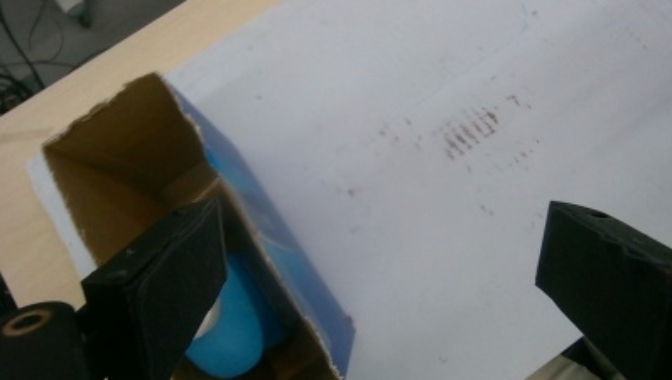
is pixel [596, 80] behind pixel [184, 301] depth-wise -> yep
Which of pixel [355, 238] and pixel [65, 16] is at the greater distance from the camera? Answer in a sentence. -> As for pixel [355, 238] and pixel [65, 16], the farther away is pixel [65, 16].
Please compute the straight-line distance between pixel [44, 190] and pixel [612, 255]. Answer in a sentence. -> The straight-line distance between pixel [44, 190] and pixel [612, 255] is 0.536 metres.
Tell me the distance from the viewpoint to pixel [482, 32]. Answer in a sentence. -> In camera coordinates, pixel [482, 32] has a depth of 0.436 metres.
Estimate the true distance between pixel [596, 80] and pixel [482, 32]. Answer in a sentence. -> Pixel [596, 80] and pixel [482, 32] are 0.144 metres apart.
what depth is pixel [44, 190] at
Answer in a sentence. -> The depth of pixel [44, 190] is 0.432 metres.
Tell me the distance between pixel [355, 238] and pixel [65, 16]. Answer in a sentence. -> As the crow flies, pixel [355, 238] to pixel [65, 16] is 1.502 metres.
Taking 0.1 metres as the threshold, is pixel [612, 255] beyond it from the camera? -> nope
